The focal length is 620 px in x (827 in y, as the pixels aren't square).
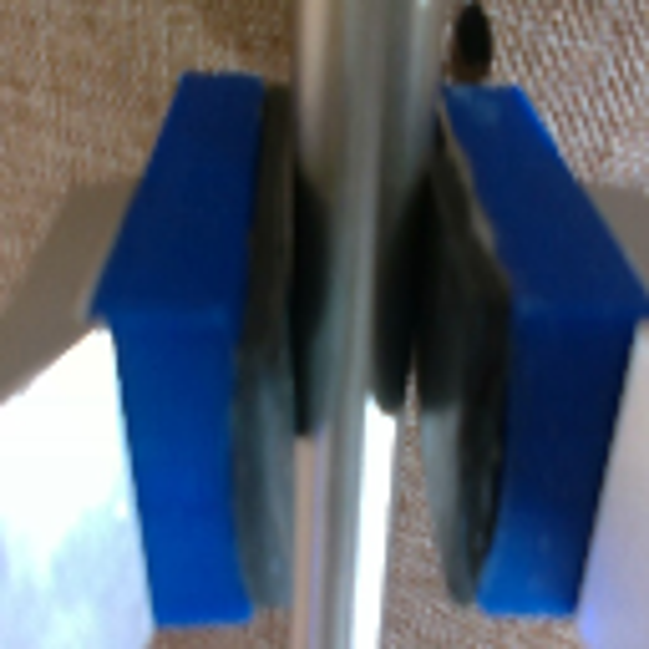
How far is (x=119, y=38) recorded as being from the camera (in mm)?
144
